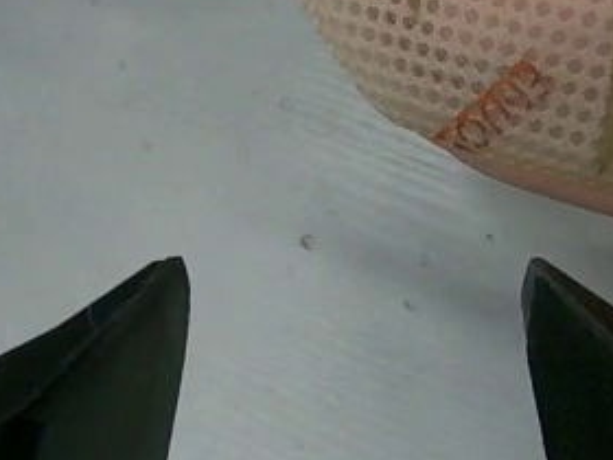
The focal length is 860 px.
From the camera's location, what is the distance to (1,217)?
0.295 m

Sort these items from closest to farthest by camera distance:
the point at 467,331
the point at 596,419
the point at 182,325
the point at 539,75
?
the point at 596,419
the point at 539,75
the point at 182,325
the point at 467,331

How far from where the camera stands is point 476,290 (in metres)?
0.200

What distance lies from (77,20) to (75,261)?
0.247 feet

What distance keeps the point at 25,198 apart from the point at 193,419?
9.1 centimetres

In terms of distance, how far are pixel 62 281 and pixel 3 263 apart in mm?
29

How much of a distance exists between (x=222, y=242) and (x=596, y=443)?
5.82 inches

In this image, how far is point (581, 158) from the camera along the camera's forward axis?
0.424 ft

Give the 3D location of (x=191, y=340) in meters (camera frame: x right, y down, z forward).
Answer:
(-0.033, 0.032, 0.256)

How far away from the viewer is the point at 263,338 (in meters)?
0.240

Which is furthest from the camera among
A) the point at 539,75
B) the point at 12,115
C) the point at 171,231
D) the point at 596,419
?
the point at 12,115

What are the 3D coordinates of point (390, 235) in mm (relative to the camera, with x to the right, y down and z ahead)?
(21, 1, 210)

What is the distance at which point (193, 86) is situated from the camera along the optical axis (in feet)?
0.773

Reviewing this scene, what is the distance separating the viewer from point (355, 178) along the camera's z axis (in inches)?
8.36

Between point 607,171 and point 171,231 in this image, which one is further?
point 171,231

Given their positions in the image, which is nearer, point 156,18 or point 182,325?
point 182,325

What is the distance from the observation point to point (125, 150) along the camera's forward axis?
0.838ft

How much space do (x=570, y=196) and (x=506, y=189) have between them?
0.056 m

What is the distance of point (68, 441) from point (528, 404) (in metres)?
0.129

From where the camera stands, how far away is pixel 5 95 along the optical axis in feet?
0.921

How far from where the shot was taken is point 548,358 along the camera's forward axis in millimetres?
135

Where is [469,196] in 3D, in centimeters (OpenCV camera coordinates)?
(3.7, -0.8, 19.6)

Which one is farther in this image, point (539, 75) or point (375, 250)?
point (375, 250)
